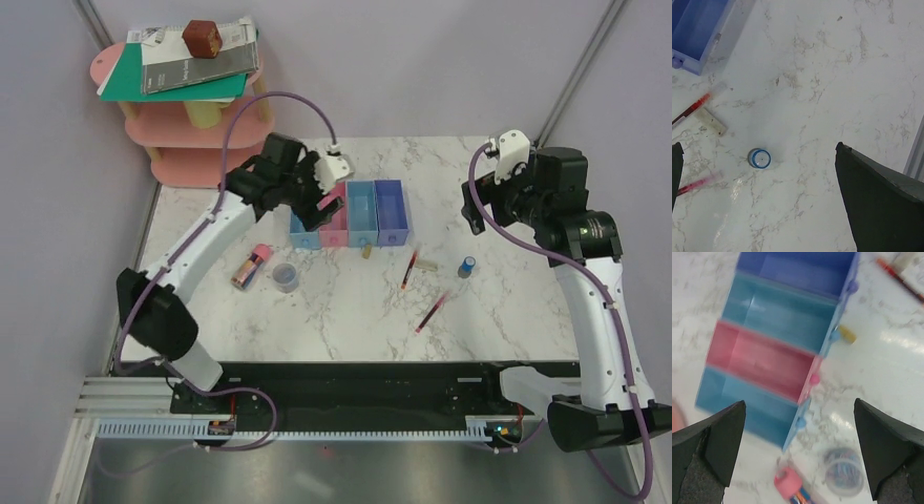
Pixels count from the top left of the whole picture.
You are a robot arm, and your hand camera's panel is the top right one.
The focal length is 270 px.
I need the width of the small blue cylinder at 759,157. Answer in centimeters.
around 3.5 centimeters
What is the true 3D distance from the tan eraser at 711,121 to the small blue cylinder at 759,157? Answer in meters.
around 0.107 meters
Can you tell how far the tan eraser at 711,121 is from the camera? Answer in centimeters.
around 44.3 centimeters
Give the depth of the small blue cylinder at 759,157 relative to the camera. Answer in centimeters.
around 39.4 centimeters
